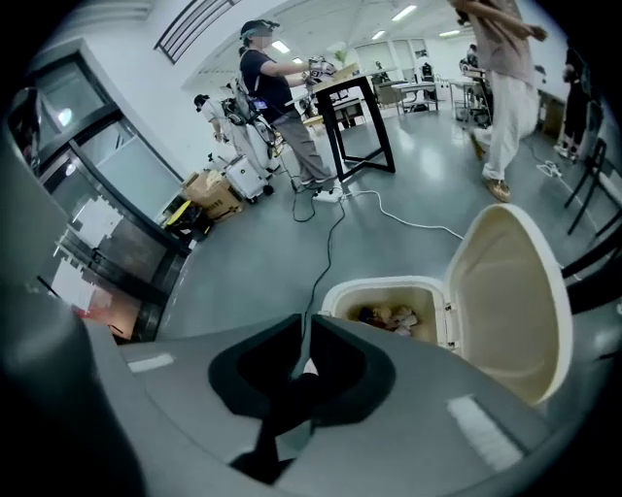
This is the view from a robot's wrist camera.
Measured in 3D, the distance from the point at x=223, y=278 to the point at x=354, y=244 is 1.1 m.
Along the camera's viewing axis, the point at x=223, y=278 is 1.2 m out.
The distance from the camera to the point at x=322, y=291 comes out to 0.7 m.
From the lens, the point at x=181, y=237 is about 1.8 m away.
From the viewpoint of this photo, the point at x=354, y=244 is 0.8 m away.
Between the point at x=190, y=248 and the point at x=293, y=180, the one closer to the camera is the point at x=293, y=180.
